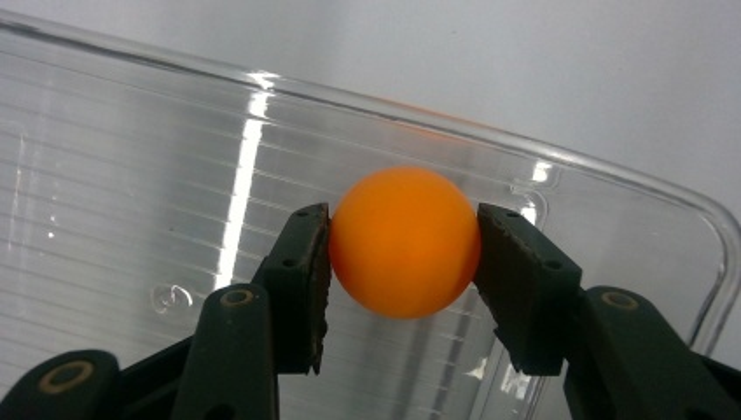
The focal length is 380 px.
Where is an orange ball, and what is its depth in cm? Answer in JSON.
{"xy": [404, 240], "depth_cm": 7.8}
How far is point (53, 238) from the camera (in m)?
0.152
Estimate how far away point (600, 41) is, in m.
0.131
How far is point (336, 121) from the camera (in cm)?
13.9
